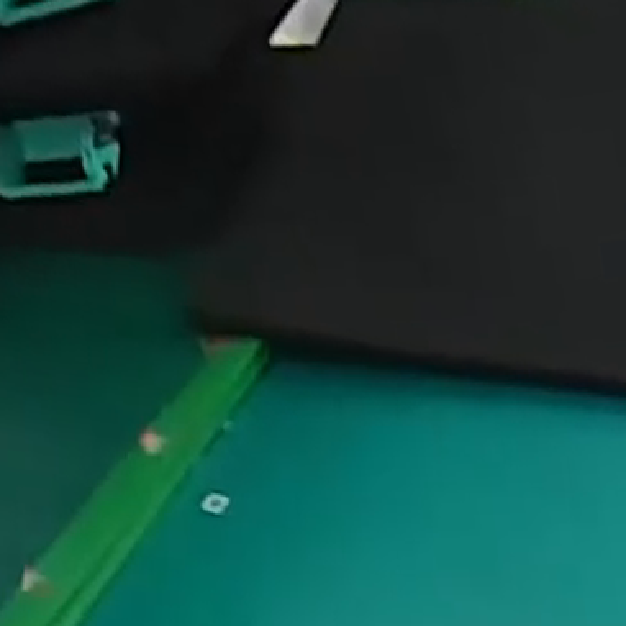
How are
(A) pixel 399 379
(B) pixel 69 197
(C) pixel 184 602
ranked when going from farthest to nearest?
(B) pixel 69 197 > (A) pixel 399 379 > (C) pixel 184 602

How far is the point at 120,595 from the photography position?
504mm

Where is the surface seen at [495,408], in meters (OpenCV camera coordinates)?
(0.081, 0.043, 0.564)

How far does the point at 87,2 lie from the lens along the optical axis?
67.7cm

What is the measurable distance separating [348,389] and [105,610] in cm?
15.6

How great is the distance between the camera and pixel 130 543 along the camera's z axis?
1.684 ft

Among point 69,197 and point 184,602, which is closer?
point 184,602

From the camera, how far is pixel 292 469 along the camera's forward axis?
0.56 meters

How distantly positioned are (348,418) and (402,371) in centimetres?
3.6

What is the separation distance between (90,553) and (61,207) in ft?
0.90

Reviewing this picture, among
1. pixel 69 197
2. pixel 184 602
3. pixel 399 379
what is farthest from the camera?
pixel 69 197

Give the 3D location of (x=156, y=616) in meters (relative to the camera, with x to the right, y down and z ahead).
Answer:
(-0.062, 0.120, 0.509)

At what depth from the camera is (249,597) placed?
529 mm

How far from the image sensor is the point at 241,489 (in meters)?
0.56

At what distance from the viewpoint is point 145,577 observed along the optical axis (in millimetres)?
513

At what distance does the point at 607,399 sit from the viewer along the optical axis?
555mm

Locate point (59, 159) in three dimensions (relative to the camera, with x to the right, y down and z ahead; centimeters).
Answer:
(-14.2, -8.6, 73.8)

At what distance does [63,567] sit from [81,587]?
0.01m

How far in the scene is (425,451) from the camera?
560 mm

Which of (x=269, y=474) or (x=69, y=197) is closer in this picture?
(x=269, y=474)

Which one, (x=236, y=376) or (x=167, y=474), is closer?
(x=167, y=474)

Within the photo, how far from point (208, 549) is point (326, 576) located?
0.05 metres

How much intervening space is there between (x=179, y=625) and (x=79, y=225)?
11.50 inches
